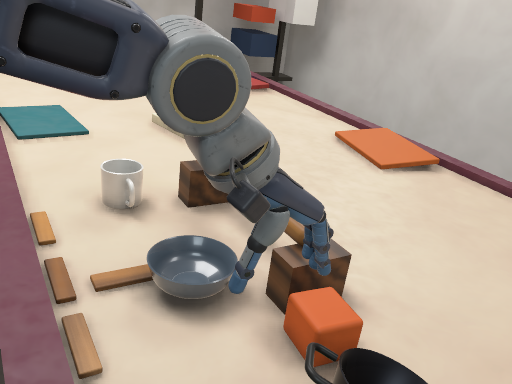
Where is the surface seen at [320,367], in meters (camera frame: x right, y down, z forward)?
(0.091, 0.248, 0.663)

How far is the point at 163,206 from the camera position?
105.6 centimetres

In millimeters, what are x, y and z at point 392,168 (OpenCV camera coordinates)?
(431, -74, 1481)

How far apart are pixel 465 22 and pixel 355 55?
90.2cm

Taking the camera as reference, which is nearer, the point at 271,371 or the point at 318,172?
the point at 271,371

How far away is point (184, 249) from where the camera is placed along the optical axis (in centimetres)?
84.1

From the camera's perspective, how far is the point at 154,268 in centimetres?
78.4

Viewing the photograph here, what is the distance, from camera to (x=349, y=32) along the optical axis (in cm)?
346.9

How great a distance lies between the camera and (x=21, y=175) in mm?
1110

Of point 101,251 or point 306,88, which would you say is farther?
point 306,88

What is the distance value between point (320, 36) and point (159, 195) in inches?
118.96

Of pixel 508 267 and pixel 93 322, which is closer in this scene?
pixel 93 322

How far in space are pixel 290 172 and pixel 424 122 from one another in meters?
1.94

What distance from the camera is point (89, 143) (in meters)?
1.36

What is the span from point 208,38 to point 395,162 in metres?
1.27

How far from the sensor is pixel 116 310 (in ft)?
2.36

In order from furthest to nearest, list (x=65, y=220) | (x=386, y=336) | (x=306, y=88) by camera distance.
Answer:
(x=306, y=88) → (x=65, y=220) → (x=386, y=336)

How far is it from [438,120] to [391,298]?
232.2 cm

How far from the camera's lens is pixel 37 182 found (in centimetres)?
108.7

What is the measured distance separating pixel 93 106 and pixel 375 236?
1.16 meters

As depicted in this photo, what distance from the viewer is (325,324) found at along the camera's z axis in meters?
0.64

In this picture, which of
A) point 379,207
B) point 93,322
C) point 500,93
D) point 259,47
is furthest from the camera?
point 259,47

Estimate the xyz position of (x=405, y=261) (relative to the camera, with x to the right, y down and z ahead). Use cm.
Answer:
(30.8, 14.3, 96.6)
